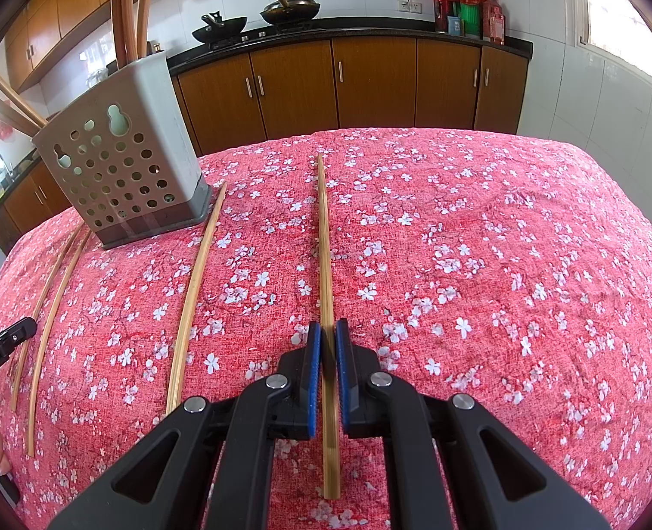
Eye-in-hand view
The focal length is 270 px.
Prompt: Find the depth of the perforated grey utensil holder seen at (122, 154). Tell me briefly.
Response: Approximately 141 millimetres.

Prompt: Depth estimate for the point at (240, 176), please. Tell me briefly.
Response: Estimated at 244 millimetres.

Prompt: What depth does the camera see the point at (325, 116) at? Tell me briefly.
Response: Looks like 1209 millimetres.

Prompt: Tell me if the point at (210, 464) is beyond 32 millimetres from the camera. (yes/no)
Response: yes

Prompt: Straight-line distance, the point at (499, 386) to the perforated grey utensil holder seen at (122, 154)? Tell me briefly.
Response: It's about 277 millimetres.

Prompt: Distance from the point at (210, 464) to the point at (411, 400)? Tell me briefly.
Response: It comes to 59 millimetres.

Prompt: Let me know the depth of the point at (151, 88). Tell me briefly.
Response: Roughly 118 millimetres from the viewpoint.

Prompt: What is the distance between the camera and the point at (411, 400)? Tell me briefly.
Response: Maybe 66 millimetres.

